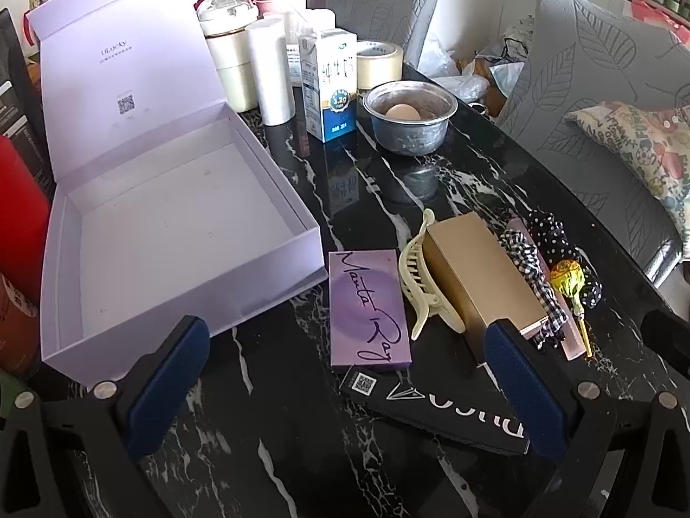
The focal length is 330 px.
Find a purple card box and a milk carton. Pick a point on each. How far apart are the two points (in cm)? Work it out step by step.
Purple card box: at (367, 306), depth ≈ 21.6 cm
Milk carton: at (328, 54), depth ≈ 29.7 cm
Gap in the image plane ≈ 22.3 cm
Depth gap = 29.7 − 21.6 = 8.1 cm
Total distance = √(gap in the image plane² + depth gap²) = √(22.3² + 8.1²) = 23.7 cm
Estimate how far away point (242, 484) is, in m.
0.150
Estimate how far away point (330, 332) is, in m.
0.204
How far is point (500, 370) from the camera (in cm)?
9.2
